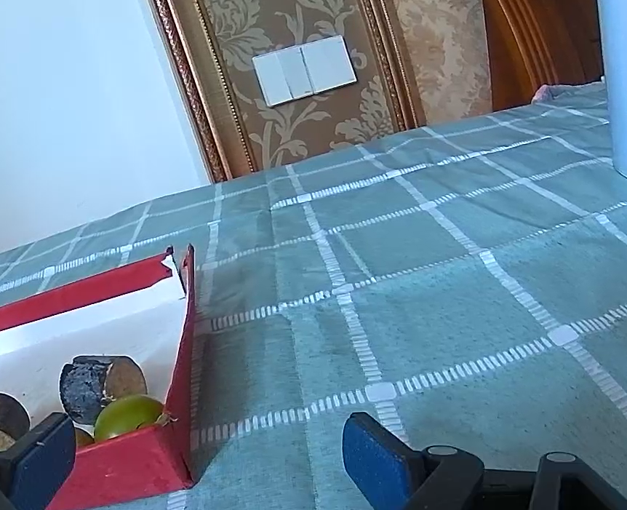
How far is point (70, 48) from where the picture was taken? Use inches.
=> Looks like 32.5 in.
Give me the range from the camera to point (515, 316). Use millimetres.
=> Maybe 260 mm.
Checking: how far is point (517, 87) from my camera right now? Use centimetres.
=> 102.5 cm or so.
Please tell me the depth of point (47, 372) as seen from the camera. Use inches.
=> Approximately 12.1 in.
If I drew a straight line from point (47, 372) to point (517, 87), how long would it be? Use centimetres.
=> My estimate is 101.7 cm.
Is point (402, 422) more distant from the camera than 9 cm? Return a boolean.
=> true
